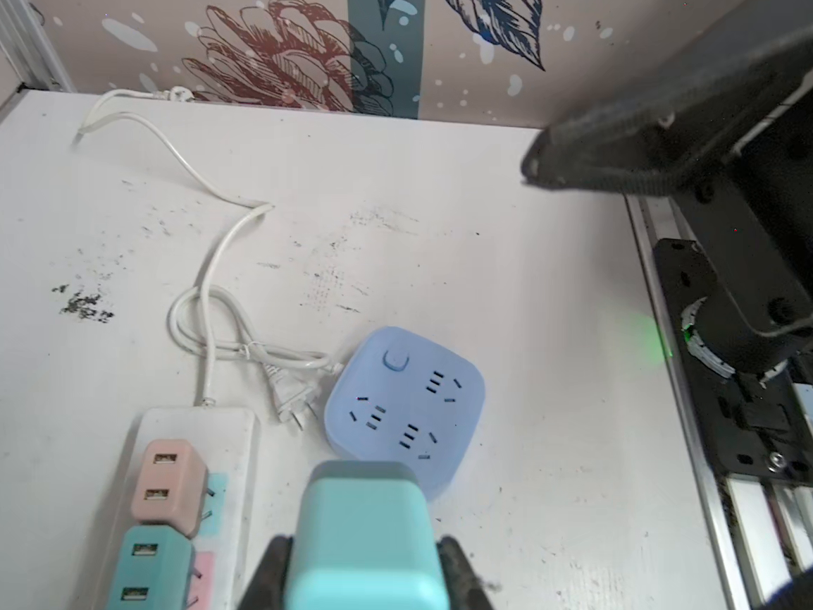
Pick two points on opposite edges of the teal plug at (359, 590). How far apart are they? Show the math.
Actual size ≈ 2.5 cm
Edge pixels: (285, 588), (447, 594)
Size in pixels = √((447 - 285)² + (594 - 588)²) = 162 px
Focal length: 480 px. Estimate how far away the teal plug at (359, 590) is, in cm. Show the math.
Depth = focal length × actual size / size in pixels = 480 × 2.5 / 162 = 7.4 cm
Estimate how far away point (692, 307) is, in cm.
38.2
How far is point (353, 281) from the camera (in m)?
0.426
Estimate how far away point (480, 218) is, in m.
0.466
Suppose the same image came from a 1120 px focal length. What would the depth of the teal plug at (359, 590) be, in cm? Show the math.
Depth = focal length × actual size / size in pixels = 1120 × 2.5 / 162 = 17.3 cm
